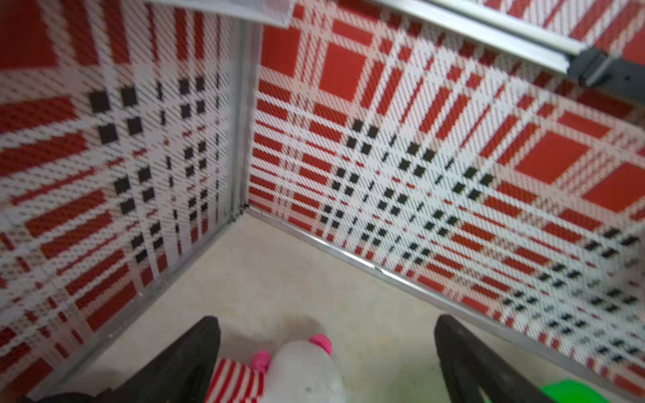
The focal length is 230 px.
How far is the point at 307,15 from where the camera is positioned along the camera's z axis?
35.7cm

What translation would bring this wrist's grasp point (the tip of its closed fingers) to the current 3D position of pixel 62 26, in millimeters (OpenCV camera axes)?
(-216, -184, 91)

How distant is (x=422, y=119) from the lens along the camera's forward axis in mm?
389

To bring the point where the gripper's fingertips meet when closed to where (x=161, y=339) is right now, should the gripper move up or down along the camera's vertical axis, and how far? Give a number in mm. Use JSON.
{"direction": "down", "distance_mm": 137}

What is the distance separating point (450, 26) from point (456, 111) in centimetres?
11.6

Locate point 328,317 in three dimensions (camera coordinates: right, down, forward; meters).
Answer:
(0.005, 0.205, 0.419)

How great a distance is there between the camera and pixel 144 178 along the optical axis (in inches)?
12.61

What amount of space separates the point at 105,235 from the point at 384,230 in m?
0.494

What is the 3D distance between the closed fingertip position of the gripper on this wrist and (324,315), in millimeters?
358

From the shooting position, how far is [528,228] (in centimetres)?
43.7

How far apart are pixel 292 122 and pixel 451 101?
284 millimetres

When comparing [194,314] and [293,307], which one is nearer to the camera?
[194,314]

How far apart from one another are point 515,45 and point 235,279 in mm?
546

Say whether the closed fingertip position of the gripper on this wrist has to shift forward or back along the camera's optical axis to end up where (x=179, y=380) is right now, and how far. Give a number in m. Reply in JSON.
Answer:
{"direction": "back", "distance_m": 0.023}

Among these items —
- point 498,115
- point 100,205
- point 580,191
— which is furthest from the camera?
point 580,191

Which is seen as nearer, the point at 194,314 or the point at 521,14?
the point at 521,14

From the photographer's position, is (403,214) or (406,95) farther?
(403,214)

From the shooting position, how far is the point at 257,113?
46.6 cm

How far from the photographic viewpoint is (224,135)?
453 mm

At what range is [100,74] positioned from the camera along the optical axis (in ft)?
0.731

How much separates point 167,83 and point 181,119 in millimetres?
54

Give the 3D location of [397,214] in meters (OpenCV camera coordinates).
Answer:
(0.160, 0.031, 0.503)

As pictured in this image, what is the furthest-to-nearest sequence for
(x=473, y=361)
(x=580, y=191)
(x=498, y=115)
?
(x=580, y=191) > (x=498, y=115) > (x=473, y=361)

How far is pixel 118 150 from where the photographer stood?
0.271 metres

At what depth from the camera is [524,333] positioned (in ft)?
1.807

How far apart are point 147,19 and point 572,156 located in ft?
1.980

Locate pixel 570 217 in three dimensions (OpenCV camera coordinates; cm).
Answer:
(43.8, 3.0, 40.5)
